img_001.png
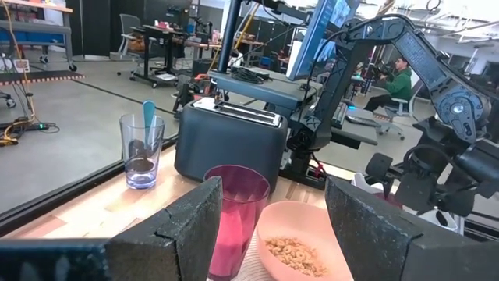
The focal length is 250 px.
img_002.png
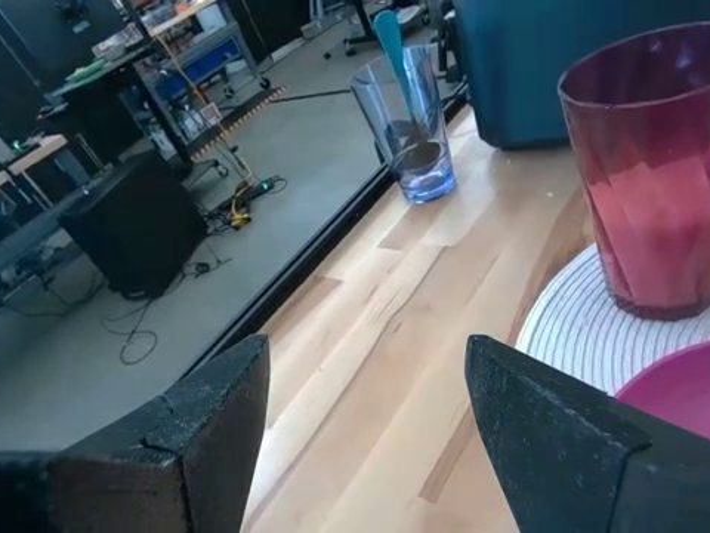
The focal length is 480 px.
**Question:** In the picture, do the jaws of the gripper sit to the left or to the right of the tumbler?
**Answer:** left

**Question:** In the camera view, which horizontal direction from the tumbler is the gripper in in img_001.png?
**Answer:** right

